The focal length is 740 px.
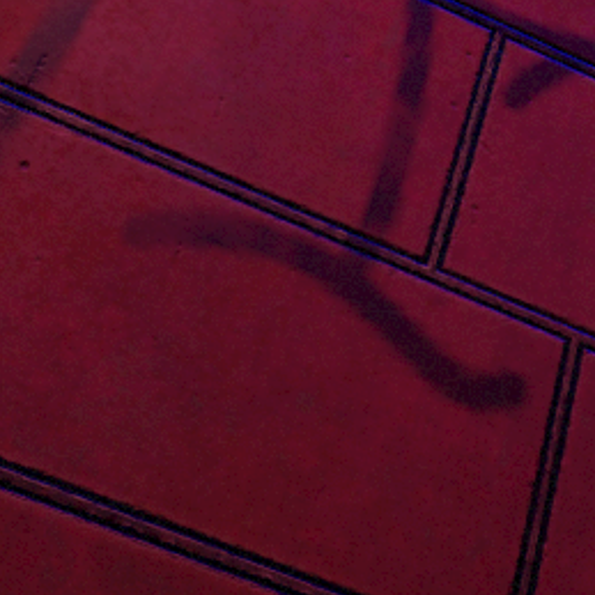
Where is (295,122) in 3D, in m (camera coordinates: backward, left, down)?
(-1.17, 0.01, -0.26)

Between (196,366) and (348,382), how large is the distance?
0.71ft

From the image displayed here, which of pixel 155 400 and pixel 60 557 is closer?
pixel 60 557

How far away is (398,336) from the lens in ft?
3.56

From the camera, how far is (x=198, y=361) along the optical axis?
3.23 ft

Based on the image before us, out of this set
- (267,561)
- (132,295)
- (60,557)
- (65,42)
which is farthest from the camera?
(65,42)

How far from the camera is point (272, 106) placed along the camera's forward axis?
117cm

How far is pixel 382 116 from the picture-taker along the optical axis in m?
1.23

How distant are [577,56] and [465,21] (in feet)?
0.70

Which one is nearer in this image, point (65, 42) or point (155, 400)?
point (155, 400)

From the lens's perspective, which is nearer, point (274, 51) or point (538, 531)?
point (538, 531)

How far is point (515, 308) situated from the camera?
116 cm

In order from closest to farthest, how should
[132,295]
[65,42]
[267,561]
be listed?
[267,561], [132,295], [65,42]

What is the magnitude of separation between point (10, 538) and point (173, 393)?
0.27 metres

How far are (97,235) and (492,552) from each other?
0.70 m

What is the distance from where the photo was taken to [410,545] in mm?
969

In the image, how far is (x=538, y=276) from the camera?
3.91ft

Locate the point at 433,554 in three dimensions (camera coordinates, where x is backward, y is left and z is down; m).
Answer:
(-0.97, -0.18, 0.35)

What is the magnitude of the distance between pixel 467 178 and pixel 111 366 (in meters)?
0.64

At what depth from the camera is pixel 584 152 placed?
131 centimetres

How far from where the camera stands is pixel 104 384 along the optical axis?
94 cm

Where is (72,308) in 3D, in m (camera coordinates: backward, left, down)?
(-0.97, 0.30, 0.02)

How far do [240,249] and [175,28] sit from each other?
38 cm
